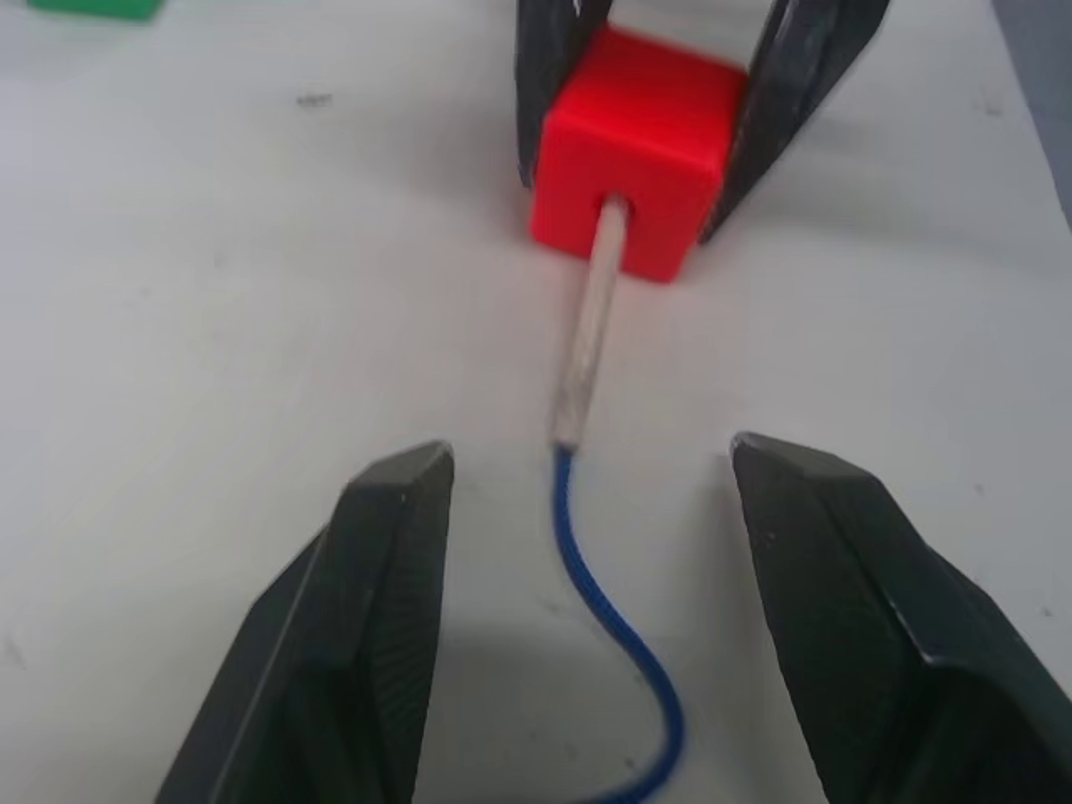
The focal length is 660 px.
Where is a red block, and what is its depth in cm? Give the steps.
Position in the image: (639, 129)
Endpoints: (544, 126), (720, 182)
Size in pixels = sqrt((720 - 544)^2 + (182 - 126)^2) = 185 px
Physical size ≈ 2.9 cm
Depth = focal length * physical size / size in pixels = 660 * 2.9 / 185 = 10.3 cm
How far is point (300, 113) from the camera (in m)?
0.14
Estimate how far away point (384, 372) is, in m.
0.11
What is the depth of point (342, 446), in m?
0.10
